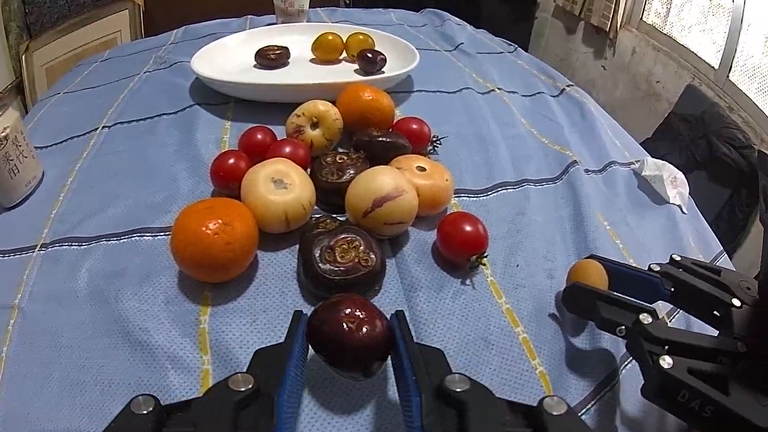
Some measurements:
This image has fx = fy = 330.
Depth-wise, of the paper cup and the dark red fruit, the nearer is the dark red fruit.
Measured in 3D, the distance from the dark red fruit @ column 350, row 332 to the paper cup @ column 291, row 2 is 56.2 cm.
The breadth of the dark red fruit is about 3.1 cm.
